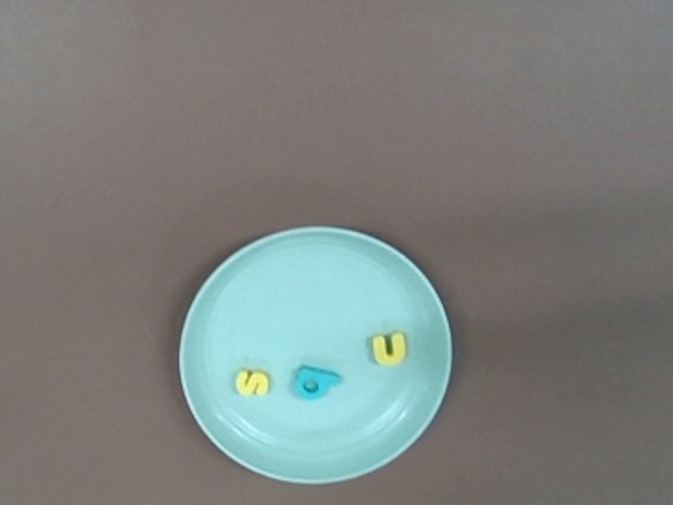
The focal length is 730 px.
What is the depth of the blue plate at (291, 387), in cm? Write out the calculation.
Real size ≈ 19.7 cm
Opposite edges: (180, 356), (451, 356)
Size in pixels = 451 − 180 = 271 px
Distance = focal length × real size ÷ size in pixels = 730 × 19.7 ÷ 271 = 53.1 cm
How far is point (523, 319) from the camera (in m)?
0.547
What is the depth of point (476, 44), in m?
0.496
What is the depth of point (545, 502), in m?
0.587
